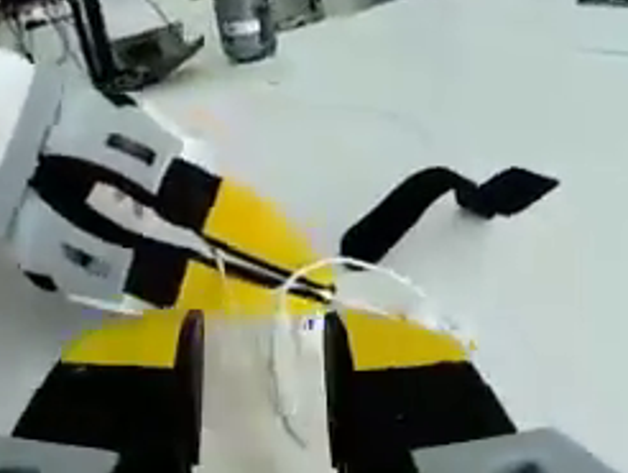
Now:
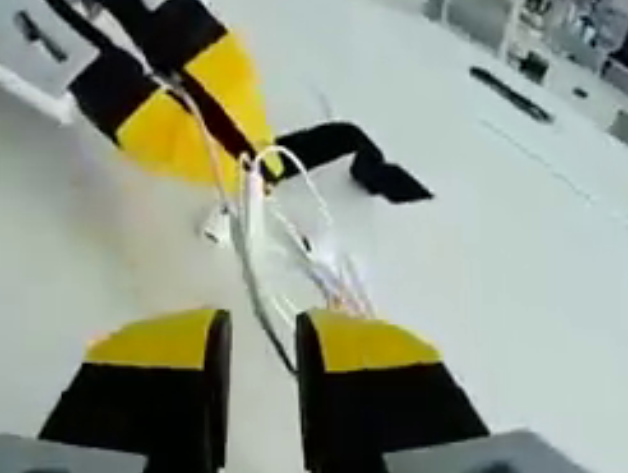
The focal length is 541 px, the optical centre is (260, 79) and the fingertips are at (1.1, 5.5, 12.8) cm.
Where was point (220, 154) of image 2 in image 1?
[262, 290]
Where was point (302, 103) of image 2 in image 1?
[405, 151]
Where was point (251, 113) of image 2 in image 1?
[277, 239]
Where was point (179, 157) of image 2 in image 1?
[234, 303]
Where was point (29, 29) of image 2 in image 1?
[78, 255]
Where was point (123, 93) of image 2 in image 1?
[165, 275]
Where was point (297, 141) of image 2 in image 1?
[378, 217]
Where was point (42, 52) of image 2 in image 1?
[94, 269]
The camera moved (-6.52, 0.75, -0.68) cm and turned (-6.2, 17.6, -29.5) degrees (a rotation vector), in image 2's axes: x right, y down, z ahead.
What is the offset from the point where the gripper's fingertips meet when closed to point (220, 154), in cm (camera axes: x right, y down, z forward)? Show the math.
In image 1: (262, 290)
Lens distortion: small
Without the rotation = (262, 290) rotated by (6.2, -17.6, 29.5) degrees = (4, 170)
Disparity in x = 4 - 220 = -216 px
Pixels from centre = 4 - 260 = -256 px
Depth = (focal length * move right - pixels from centre * move ahead) / disparity = (541 * (-6.52) - (-256) * (-0.68)) / (-216) = (-3527.32 - 174.08) / (-216) = -3701.4 / (-216) = 17.1 cm
Right of the camera = (x - centre x) * depth / focal length = (220 - 260) * 17.1 / 541 = -1.3 cm
Down from the camera = (y - centre y) * depth / focal length = (154 - 79) * 17.1 / 541 = 2.4 cm
Offset = (right, down, depth) - fingertips = (-1.3, 2.4, 17.1) - (1.1, 5.5, 12.8) = (-2.4, -3.1, 4.3) cm
Between the fingers? no
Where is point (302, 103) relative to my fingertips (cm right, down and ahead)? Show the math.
In image 1: (405, 151)
Lens distortion: small
Without the rotation = (405, 151) rotated by (6.2, -17.6, 29.5) degrees = (204, 111)
Disparity in x = 204 - 302 = -98 px
Pixels from centre = 204 - 260 = -56 px
Depth = (focal length * move right - pixels from centre * move ahead) / disparity = (541 * (-6.52) - (-56) * (-0.68)) / (-98) = (-3527.32 - 38.08) / (-98) = -3565.4 / (-98) = 36.4 cm
Right of the camera = (x - centre x) * depth / focal length = (302 - 260) * 36.4 / 541 = 2.8 cm
Down from the camera = (y - centre y) * depth / focal length = (103 - 79) * 36.4 / 541 = 1.6 cm
Offset = (right, down, depth) - fingertips = (2.8, 1.6, 36.4) - (1.1, 5.5, 12.8) = (1.7, -3.9, 23.6) cm
Between the fingers? no
